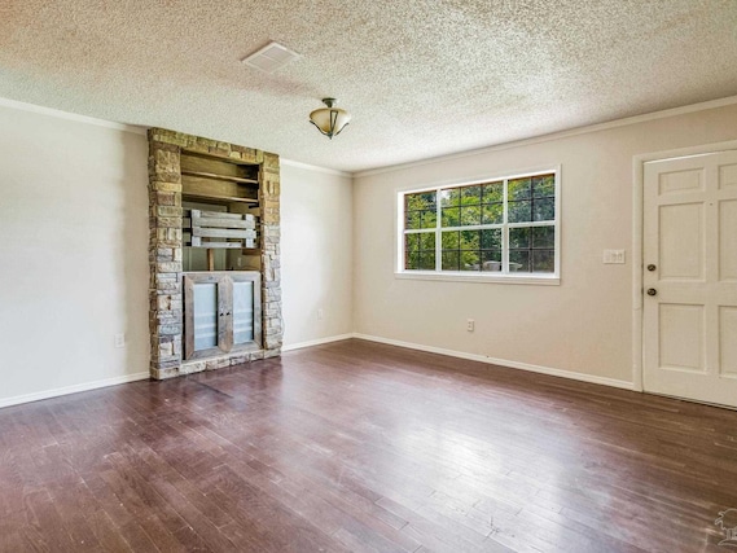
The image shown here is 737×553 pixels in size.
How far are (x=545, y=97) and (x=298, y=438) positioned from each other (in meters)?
3.22

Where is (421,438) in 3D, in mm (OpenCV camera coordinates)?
(362, 1102, 2740)

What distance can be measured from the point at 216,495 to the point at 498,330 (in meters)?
3.44

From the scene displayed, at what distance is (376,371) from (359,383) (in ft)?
1.61

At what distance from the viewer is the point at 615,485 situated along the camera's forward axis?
2.14 m

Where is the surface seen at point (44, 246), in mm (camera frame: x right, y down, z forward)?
(-2832, -261, 3560)

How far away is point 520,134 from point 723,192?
1.80m

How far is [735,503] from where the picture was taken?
6.49 feet

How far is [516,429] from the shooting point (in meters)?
2.86

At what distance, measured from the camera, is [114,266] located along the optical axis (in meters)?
3.97

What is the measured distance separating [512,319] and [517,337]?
0.21m

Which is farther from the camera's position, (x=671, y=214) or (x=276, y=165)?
(x=276, y=165)

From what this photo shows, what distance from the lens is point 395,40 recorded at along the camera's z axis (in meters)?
2.42

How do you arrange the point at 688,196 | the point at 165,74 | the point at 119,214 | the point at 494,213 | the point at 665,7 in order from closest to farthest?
the point at 665,7 → the point at 165,74 → the point at 688,196 → the point at 119,214 → the point at 494,213

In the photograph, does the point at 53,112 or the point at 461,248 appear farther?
the point at 461,248

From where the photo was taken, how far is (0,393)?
3359mm

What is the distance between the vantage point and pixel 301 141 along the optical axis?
14.8 feet

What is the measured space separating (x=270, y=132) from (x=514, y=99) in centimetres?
239

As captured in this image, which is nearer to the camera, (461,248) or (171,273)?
(171,273)

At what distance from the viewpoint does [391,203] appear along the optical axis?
5.76m

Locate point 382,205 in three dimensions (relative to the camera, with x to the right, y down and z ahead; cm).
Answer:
(21, -104, 588)

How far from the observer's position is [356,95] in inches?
126

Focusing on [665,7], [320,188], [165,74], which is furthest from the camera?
[320,188]
